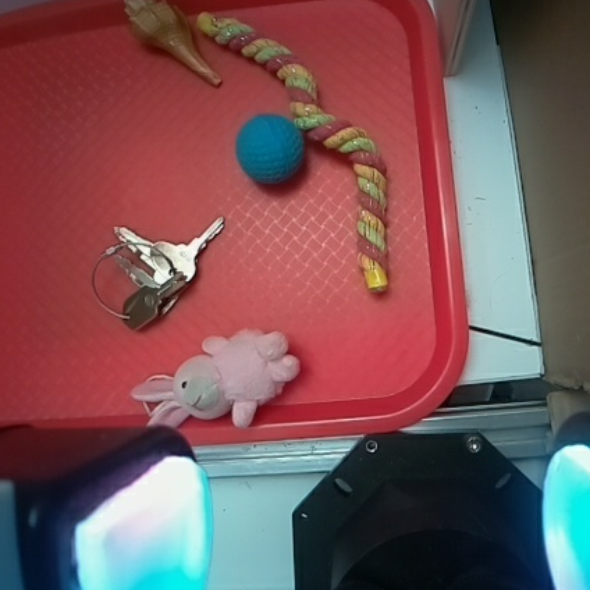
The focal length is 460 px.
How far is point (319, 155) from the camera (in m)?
0.297
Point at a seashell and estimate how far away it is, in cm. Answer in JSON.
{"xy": [170, 31], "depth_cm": 29.1}
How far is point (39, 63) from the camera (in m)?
0.310
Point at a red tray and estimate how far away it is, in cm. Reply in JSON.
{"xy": [20, 159], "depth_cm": 30.5}
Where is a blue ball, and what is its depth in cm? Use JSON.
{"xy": [272, 148], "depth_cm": 26.5}
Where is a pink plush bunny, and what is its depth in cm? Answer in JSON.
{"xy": [228, 379], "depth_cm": 26.7}
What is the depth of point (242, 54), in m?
0.304
